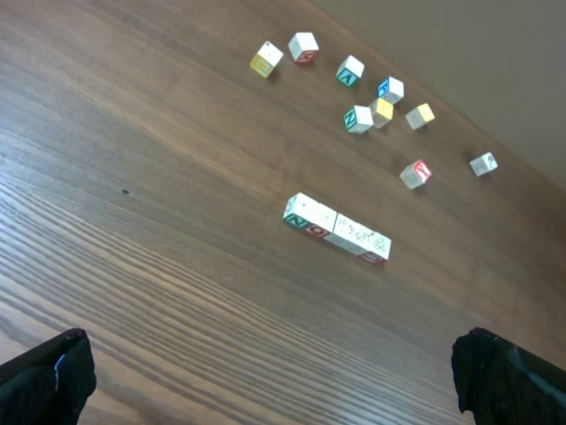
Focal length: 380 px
What is the true 3D distance from the point at (92, 164) to the point at (479, 33)?
Options: 60 centimetres | 34 centimetres
60 centimetres
How far does the point at (528, 331) lie from the point of view of this shot?
Options: 31 centimetres | 64 centimetres
64 centimetres
how far away is the point at (479, 33) from the camera in this shot
Options: 39 centimetres | 149 centimetres | 61 centimetres | 95 centimetres
61 centimetres
What is the depth separation between the point at (92, 164) and the point at (337, 182), the farther of the two?
Options: 41 centimetres | 14 centimetres | 29 centimetres | 20 centimetres
14 centimetres
